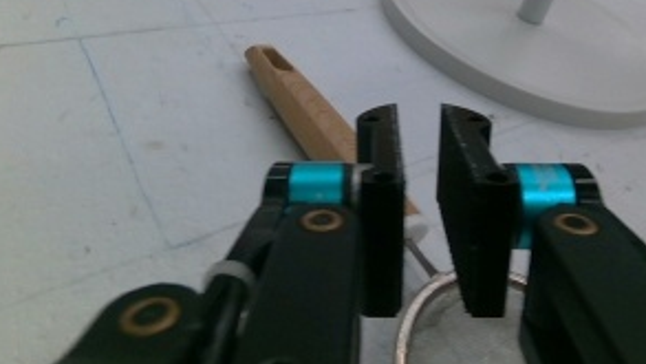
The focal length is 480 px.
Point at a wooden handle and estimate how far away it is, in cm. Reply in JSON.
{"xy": [323, 131], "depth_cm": 18.4}
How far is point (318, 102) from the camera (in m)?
0.20
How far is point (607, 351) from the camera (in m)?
0.05
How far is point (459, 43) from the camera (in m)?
0.28
